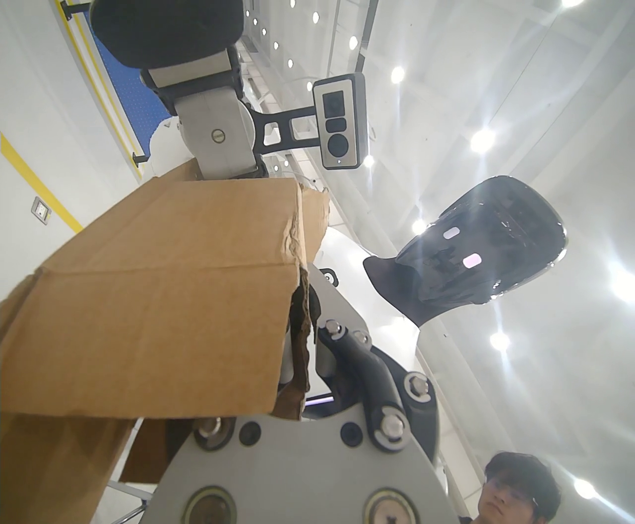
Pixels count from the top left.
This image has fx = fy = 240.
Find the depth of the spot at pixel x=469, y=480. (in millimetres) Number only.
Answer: 3769
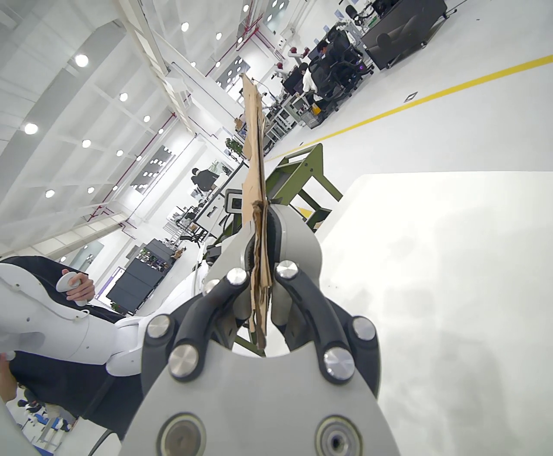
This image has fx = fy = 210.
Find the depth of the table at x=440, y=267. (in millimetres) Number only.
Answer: 323
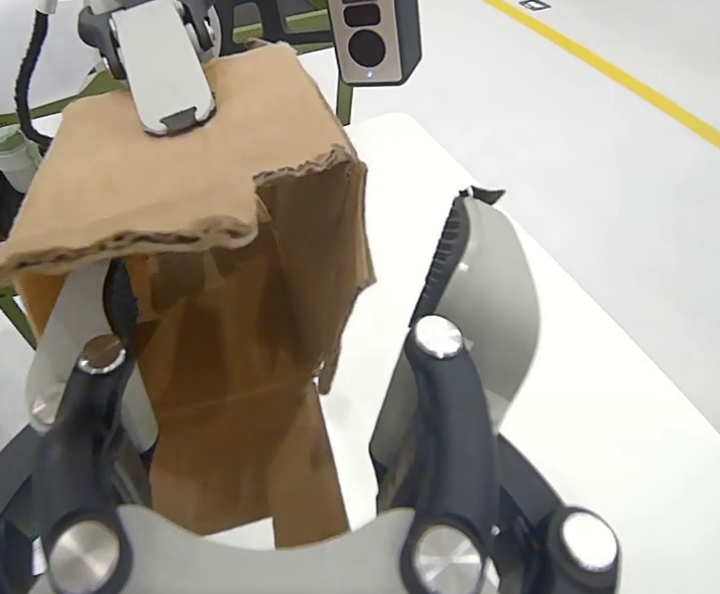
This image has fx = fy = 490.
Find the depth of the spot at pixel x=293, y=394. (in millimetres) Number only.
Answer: 154
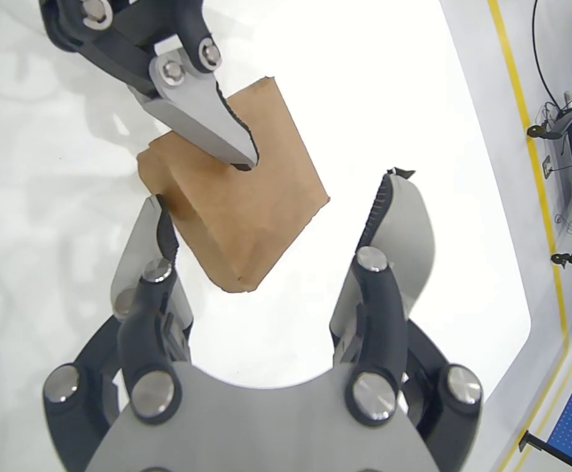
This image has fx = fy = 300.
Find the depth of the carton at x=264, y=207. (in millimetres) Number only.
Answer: 144
